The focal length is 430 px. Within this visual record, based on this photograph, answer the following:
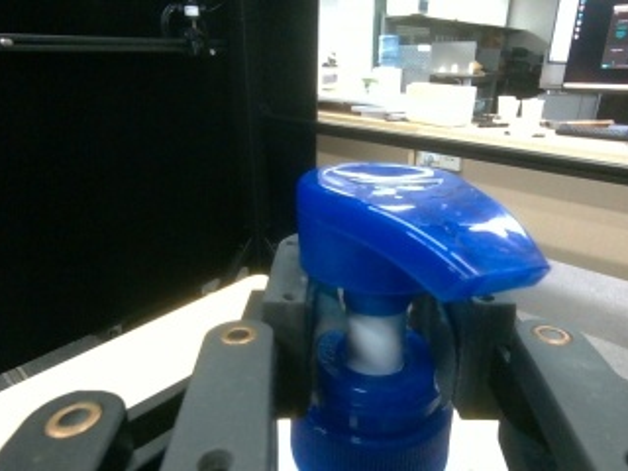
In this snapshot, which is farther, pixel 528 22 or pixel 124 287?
pixel 528 22

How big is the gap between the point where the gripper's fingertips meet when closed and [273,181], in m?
1.53

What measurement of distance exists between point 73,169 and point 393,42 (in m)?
4.07

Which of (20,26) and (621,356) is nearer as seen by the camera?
(20,26)

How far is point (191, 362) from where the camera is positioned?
58.6cm

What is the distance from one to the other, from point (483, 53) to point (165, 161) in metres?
4.36

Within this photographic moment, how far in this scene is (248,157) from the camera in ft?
5.16

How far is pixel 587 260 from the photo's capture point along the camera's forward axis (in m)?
1.37

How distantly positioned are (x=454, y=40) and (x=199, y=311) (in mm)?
4884

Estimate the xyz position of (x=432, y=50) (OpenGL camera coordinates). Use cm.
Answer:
(125.3, 195.5, -443.6)

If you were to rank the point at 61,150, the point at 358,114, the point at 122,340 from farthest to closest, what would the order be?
the point at 358,114 > the point at 61,150 > the point at 122,340

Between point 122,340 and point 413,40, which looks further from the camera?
point 413,40

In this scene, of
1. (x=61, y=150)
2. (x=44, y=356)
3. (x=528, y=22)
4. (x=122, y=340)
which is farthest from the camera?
(x=528, y=22)

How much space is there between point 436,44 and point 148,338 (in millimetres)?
4591

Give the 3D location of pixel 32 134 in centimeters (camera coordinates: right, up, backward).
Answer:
(-74.1, 26.6, -114.3)

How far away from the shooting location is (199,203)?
1557 millimetres

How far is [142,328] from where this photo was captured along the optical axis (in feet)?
2.16

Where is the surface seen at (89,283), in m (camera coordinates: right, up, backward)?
(-0.709, -0.152, -1.369)

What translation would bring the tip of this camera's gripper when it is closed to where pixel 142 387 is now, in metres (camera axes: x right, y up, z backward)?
(-0.229, -0.186, -0.433)

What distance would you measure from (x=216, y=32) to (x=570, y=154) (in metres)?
1.12

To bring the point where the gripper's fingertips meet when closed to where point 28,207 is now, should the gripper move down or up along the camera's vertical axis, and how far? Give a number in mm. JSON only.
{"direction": "up", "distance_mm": 84}

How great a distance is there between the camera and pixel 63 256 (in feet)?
4.23

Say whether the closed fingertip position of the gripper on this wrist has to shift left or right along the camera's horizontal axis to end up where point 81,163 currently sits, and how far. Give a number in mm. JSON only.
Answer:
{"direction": "left", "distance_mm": 683}

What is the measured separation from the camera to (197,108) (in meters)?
1.45

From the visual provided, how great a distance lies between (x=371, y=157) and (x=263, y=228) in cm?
57.3

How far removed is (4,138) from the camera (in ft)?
3.62

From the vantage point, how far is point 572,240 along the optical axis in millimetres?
1387
